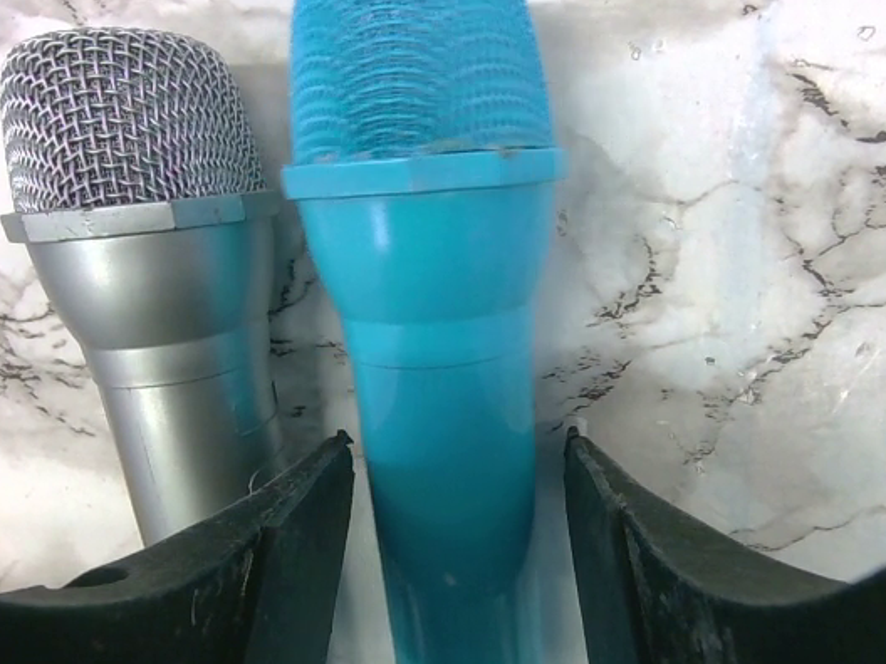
Question: Is the separation between the blue microphone located at (440, 349) and the tool tip below 90 mm? Yes or no?
Answer: Yes.

Question: how far left-right is the silver microphone located at (155, 299) relative to the hand
[mm] No need to be exact. Use signs: + is left.
Answer: +55

Question: Distance from the jaw tips to the silver microphone located at (155, 299) along the approach axis? [mm] No need to be exact.
Answer: 7

